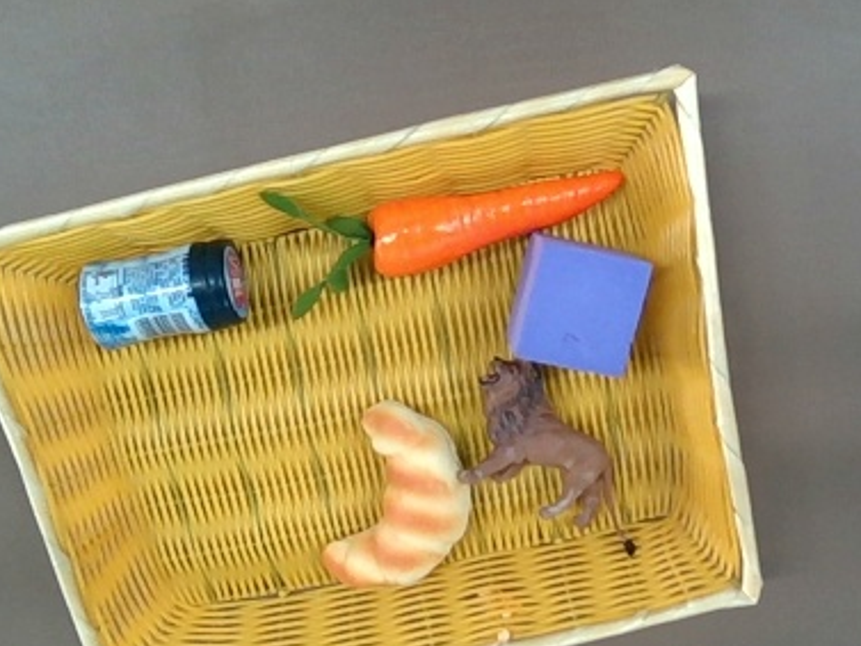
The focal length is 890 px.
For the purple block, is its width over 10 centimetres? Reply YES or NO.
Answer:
NO.
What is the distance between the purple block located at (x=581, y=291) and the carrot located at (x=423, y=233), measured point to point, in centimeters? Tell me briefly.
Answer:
Estimated: 9.0 centimetres.
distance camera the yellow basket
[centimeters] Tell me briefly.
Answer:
54.0 centimetres or so.
